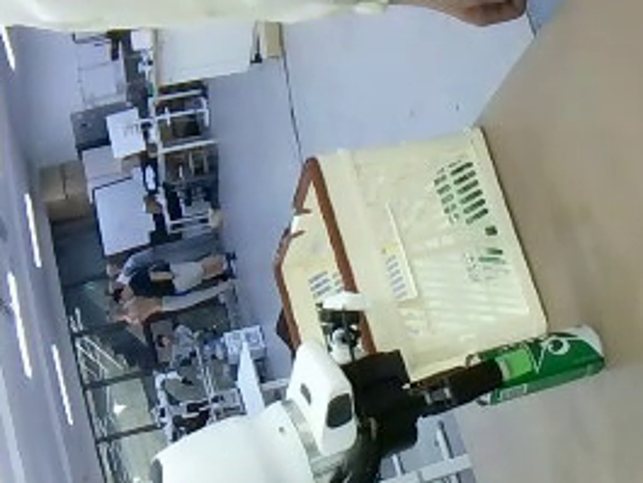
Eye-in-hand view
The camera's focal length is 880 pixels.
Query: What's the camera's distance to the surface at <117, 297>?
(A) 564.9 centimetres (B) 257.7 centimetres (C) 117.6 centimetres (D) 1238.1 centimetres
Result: A
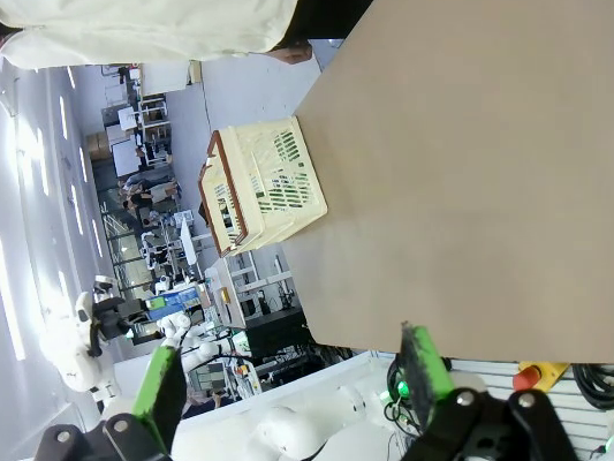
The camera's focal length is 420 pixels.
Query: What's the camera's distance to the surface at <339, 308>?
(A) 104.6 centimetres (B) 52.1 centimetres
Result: A
